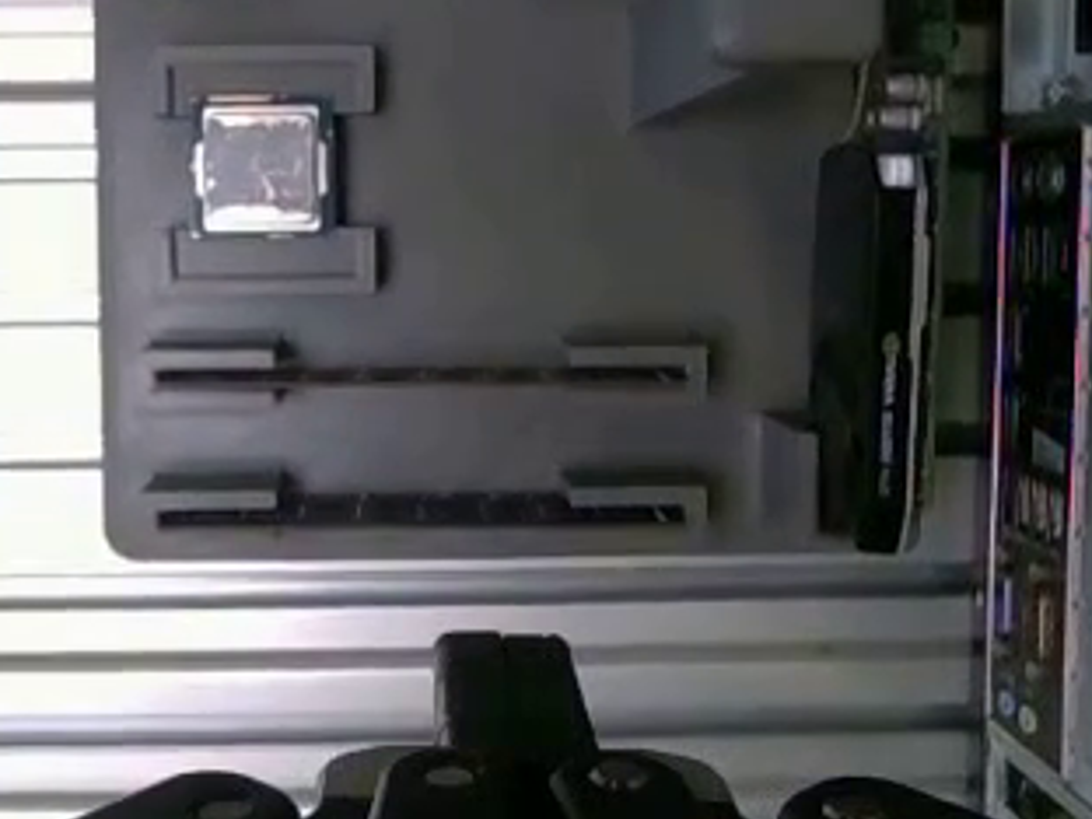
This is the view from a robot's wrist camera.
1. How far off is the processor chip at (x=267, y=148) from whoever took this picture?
354 millimetres
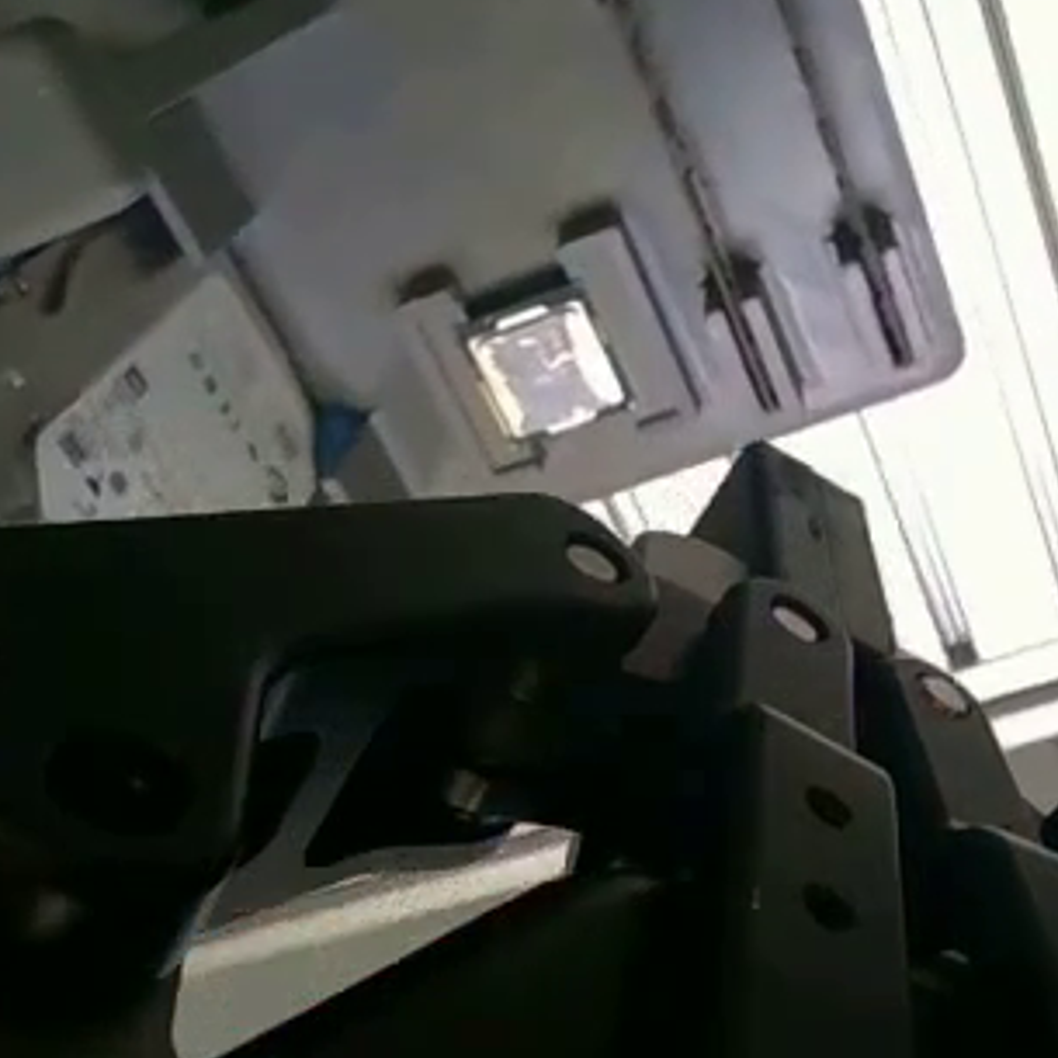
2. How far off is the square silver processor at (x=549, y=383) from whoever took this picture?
359 millimetres
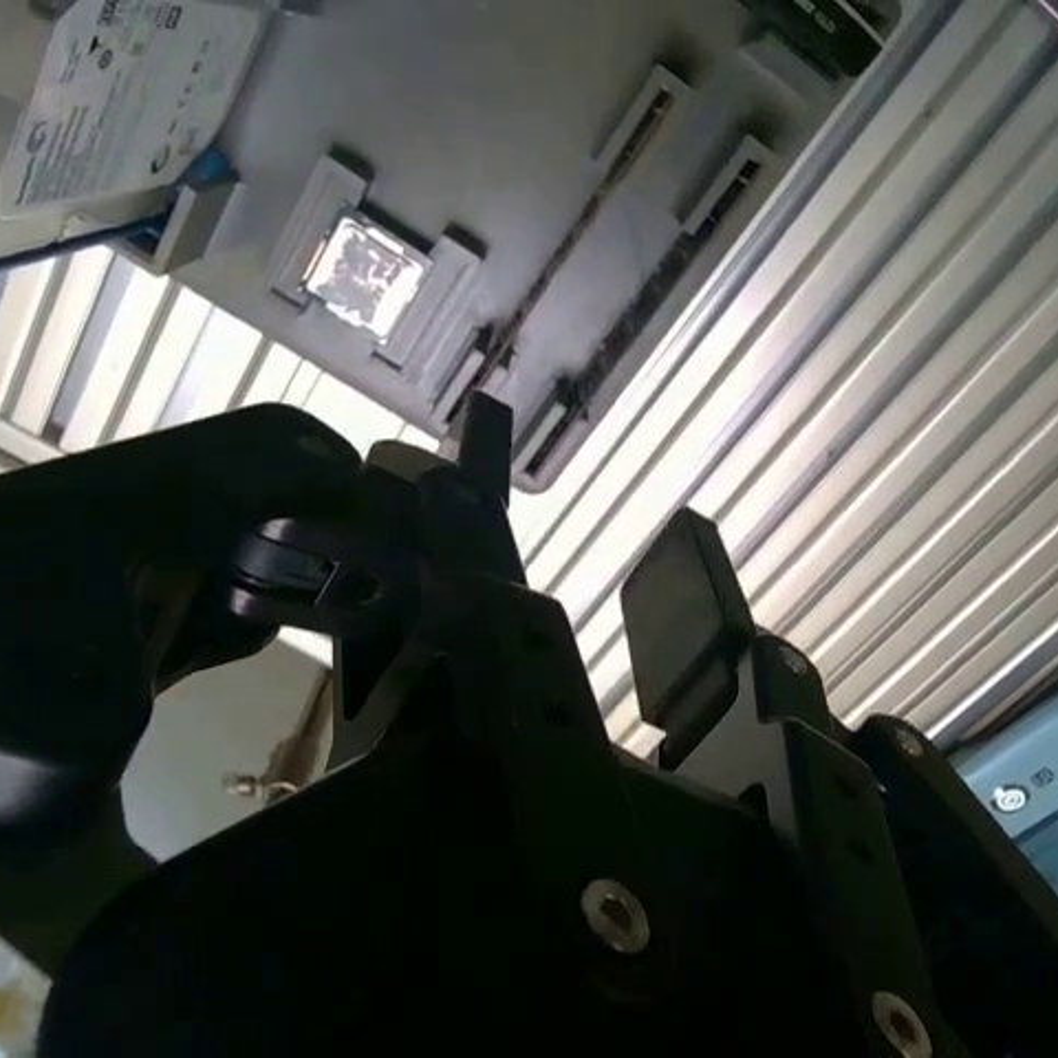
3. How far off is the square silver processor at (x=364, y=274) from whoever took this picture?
310 millimetres
